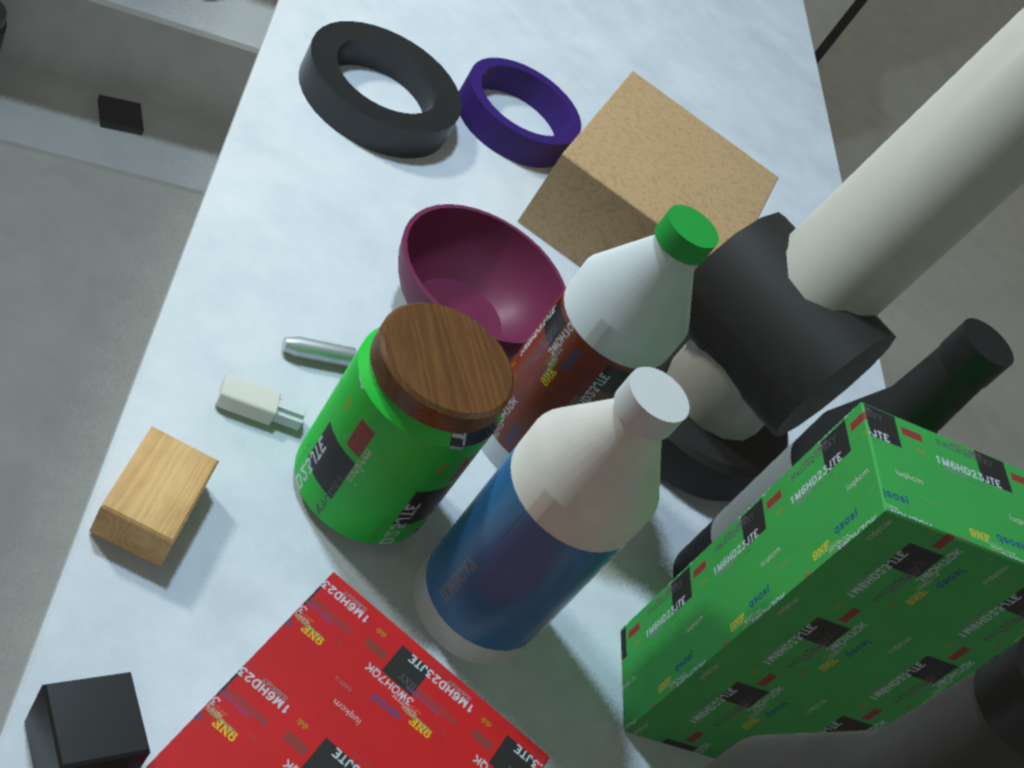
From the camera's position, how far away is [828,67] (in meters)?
3.301

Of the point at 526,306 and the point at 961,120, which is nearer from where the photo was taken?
the point at 961,120

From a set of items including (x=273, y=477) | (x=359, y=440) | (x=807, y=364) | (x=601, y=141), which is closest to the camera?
(x=359, y=440)

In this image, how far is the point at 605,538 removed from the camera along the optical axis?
56.7cm

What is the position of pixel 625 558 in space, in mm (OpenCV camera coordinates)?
(65, 101, 738)

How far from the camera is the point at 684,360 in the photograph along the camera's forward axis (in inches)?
31.26

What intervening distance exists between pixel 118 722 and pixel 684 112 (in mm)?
651

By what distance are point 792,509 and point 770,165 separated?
0.612m

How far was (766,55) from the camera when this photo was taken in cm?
128.2

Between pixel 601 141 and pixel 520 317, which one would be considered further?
pixel 601 141

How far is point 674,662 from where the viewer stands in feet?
2.084

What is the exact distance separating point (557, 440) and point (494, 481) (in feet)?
0.159

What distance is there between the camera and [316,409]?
698 millimetres

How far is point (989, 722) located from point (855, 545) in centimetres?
19.3

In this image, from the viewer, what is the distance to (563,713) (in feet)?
2.123

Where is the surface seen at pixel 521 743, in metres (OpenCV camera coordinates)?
(0.004, 0.168, 0.599)

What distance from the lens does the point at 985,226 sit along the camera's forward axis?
313.9 centimetres
